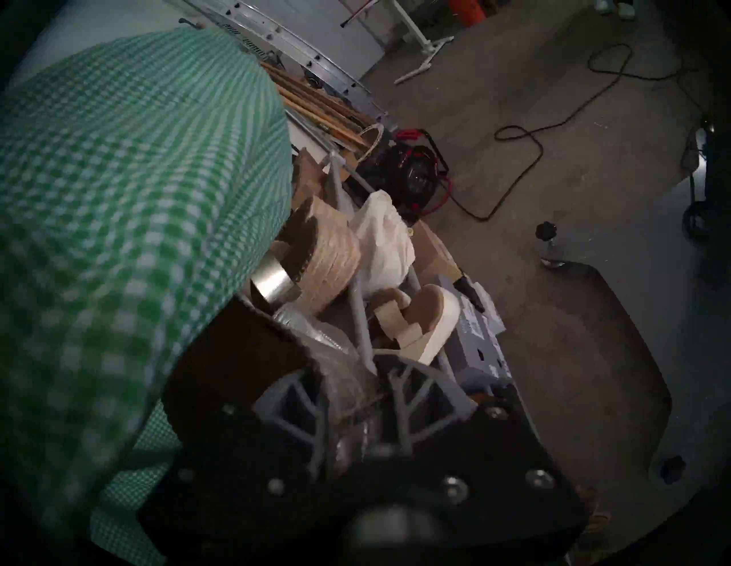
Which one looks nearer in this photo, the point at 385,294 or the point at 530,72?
the point at 385,294

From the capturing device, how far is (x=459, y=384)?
1.368ft

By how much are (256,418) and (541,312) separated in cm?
92.2

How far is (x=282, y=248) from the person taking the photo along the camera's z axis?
0.299 metres

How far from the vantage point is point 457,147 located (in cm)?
145.3

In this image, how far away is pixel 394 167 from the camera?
1.252 meters

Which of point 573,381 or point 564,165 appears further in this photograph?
point 564,165

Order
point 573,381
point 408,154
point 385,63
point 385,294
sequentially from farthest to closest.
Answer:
point 385,63, point 408,154, point 573,381, point 385,294

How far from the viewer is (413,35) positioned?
2.180 meters

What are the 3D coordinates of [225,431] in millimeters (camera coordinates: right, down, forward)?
(-38, 42, 71)

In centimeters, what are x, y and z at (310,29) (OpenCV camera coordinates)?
(-65.7, -306.8, 291.0)

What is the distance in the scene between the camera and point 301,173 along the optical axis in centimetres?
44.8

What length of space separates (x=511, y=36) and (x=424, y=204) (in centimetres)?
153.7

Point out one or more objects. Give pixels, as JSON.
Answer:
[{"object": "perforated silver shoe", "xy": [341, 379]}, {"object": "rope-soled shoes", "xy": [332, 257]}]

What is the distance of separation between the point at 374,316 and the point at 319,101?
1.739 metres

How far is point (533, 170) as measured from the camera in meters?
1.047

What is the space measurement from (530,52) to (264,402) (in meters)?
2.184

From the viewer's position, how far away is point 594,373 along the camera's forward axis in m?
0.629
